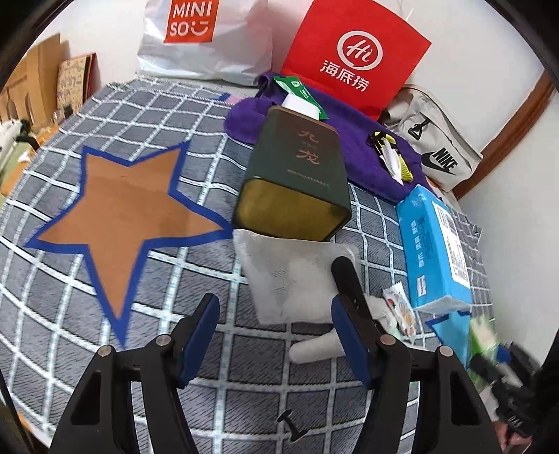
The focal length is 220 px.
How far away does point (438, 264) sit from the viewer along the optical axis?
180 millimetres

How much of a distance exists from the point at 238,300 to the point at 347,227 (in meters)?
0.143

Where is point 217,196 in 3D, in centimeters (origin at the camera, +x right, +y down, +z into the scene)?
(-5.2, -4.0, 18.1)

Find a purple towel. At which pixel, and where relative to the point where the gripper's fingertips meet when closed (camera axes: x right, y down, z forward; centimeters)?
[363,140], offset (16.8, -23.1, 22.2)

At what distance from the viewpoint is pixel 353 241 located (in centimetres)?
21.6

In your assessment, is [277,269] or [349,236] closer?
[277,269]

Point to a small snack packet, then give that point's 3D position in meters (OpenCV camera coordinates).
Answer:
[402, 307], at (0.118, 0.061, 0.169)

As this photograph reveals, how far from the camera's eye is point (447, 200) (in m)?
0.433

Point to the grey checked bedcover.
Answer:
(52, 314)

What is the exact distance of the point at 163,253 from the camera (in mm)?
141

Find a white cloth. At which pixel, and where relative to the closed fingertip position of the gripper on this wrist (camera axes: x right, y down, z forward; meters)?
(290, 276), offset (0.010, -0.012, 0.016)

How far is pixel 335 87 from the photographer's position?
32.3 centimetres

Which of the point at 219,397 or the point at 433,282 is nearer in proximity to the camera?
the point at 219,397

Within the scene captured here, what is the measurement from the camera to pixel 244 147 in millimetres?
226

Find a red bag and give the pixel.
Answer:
(356, 59)

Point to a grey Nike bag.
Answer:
(437, 150)

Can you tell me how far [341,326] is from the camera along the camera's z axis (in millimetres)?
96

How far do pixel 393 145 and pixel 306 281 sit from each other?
14.53 inches

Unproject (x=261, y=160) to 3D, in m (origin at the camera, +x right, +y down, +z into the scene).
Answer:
(-0.010, -0.055, 0.136)

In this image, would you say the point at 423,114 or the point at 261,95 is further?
the point at 423,114

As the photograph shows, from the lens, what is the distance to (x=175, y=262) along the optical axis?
0.142 metres

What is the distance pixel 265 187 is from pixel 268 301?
0.241 feet

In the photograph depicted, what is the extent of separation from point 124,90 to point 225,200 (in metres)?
0.272
